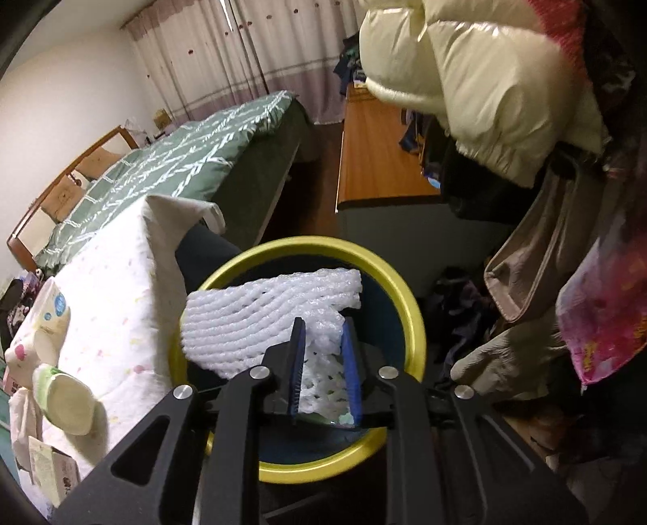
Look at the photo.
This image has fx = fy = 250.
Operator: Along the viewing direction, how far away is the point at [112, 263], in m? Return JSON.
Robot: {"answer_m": 0.241}
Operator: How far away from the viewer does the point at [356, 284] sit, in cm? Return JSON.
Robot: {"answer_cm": 14.3}
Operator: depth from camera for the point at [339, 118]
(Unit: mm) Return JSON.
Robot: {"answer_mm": 2374}
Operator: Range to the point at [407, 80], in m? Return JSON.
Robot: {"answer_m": 0.191}
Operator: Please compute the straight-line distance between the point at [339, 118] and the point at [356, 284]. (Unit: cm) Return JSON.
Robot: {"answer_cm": 274.9}
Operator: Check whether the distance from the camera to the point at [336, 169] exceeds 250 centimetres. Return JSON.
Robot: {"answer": false}
